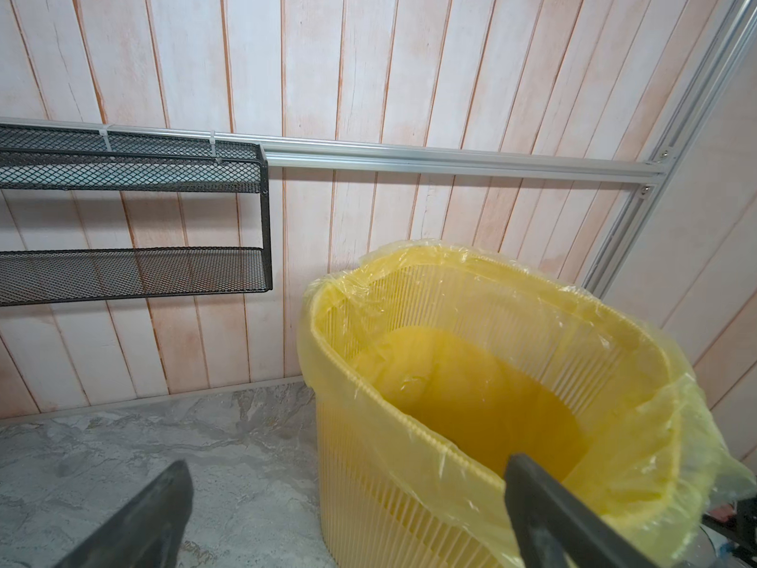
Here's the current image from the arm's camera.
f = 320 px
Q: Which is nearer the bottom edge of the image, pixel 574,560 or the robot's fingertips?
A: pixel 574,560
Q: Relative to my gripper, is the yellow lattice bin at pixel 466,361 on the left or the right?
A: right
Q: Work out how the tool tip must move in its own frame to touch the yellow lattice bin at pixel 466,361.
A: right 14.5 cm, down 16.4 cm, forward 25.3 cm
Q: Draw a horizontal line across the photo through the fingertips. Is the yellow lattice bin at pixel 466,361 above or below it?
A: above
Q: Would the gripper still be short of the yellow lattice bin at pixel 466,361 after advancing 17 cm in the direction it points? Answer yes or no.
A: yes
